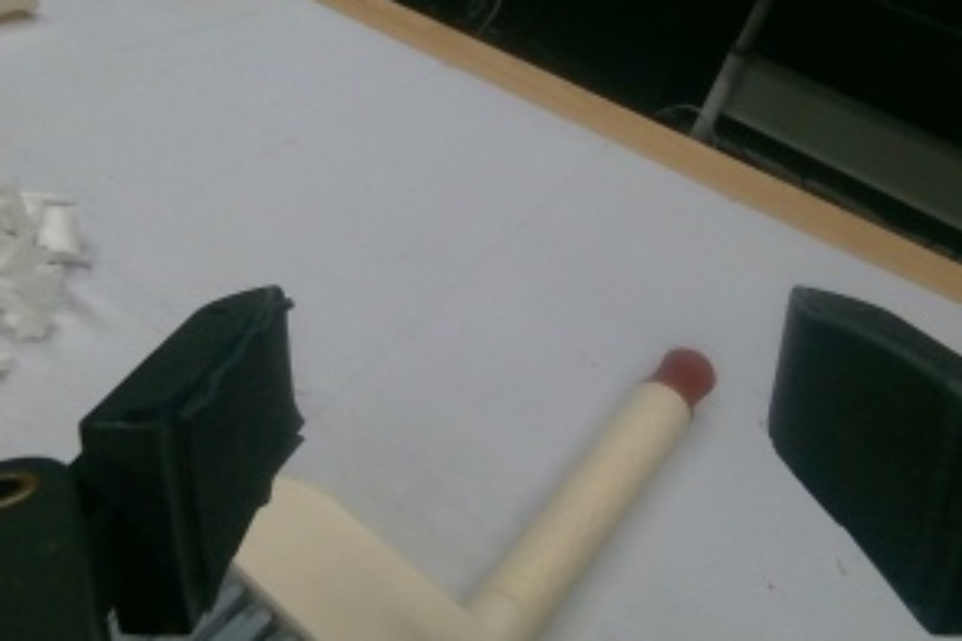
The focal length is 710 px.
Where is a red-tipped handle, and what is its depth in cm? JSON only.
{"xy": [587, 505], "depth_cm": 22.3}
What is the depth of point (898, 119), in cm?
142.9
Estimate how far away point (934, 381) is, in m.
0.072
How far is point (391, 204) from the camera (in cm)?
33.5
